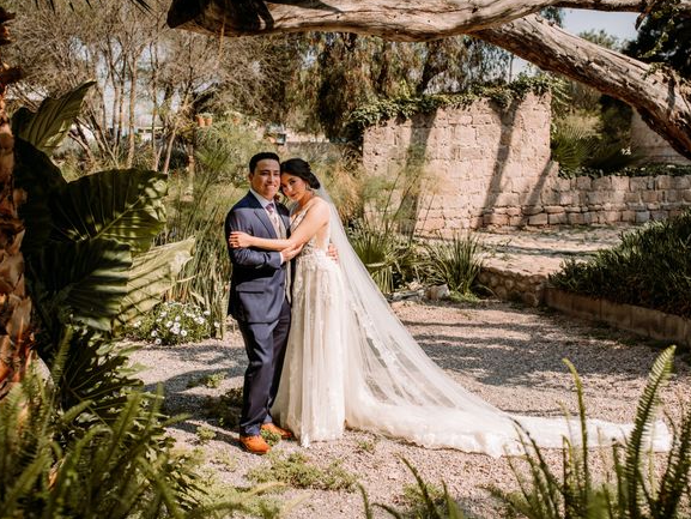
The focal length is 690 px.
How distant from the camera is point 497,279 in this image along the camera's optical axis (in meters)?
10.5

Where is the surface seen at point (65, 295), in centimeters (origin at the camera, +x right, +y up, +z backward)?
(-102, -13, -252)

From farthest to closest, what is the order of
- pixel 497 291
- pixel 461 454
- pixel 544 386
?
pixel 497 291 > pixel 544 386 > pixel 461 454

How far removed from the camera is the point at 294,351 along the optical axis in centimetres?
494

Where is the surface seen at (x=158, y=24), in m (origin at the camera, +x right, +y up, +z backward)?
(-3.91, 4.91, -14.45)

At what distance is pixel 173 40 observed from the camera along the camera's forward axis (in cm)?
1631

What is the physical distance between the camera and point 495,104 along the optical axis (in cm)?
1597

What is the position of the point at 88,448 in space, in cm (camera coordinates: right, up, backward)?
(-73, -53, -196)

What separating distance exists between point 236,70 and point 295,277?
14.9 metres

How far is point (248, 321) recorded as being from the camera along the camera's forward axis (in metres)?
4.61

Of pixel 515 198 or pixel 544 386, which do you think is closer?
pixel 544 386

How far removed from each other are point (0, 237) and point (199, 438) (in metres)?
3.03

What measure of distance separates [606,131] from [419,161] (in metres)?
20.2

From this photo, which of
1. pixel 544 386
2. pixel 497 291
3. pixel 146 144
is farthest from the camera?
pixel 146 144

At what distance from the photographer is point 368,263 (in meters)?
10.0

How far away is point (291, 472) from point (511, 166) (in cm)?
1334

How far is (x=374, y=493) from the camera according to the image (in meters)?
3.93

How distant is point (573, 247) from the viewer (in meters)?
13.5

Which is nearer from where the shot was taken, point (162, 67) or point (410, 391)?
point (410, 391)

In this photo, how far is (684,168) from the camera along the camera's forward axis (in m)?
18.5

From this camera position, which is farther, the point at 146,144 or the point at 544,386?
the point at 146,144

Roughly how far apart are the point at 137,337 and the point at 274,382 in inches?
133

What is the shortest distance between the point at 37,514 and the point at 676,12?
664 centimetres
